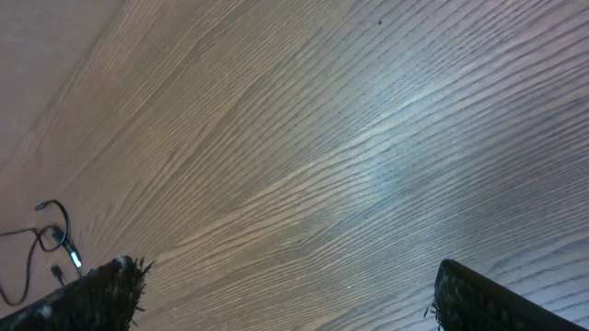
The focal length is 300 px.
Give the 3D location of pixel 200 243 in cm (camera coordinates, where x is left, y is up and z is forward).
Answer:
(13.0, -11.2, 42.2)

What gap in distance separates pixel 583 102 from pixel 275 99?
277 millimetres

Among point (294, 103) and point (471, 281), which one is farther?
point (294, 103)

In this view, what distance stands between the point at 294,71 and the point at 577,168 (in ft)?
0.889

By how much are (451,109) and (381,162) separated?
80 mm

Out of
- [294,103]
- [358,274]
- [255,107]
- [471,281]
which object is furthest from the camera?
[255,107]

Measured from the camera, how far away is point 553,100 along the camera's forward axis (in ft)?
0.785

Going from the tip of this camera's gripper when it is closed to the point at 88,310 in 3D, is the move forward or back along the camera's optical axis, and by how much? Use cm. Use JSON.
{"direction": "back", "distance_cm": 2.4}

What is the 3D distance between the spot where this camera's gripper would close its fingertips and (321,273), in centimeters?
26.4

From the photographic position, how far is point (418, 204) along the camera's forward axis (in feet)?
0.952

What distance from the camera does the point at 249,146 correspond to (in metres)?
0.375

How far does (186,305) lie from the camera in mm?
442

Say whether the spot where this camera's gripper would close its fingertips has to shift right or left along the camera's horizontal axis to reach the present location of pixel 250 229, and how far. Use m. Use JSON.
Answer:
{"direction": "left", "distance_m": 0.052}

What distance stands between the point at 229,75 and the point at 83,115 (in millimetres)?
333

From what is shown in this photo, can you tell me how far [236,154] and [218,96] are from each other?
0.270 feet

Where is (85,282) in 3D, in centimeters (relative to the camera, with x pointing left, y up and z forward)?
(5.0, -2.9, 7.1)

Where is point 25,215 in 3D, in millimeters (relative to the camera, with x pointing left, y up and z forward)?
(589, -114, 653)

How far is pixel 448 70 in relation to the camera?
0.272 m

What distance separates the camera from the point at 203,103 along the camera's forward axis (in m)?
0.405

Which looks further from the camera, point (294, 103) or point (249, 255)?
point (249, 255)

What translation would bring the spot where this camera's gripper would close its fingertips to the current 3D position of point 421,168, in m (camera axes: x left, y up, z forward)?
(-0.125, 0.031, 0.192)

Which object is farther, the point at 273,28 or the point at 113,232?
the point at 113,232

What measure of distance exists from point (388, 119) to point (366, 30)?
0.093m

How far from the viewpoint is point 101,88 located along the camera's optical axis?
0.504 meters

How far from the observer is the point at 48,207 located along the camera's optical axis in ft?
1.988

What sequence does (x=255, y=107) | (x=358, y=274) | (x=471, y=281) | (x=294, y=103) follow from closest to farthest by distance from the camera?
(x=471, y=281), (x=358, y=274), (x=294, y=103), (x=255, y=107)

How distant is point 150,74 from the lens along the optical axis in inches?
17.67
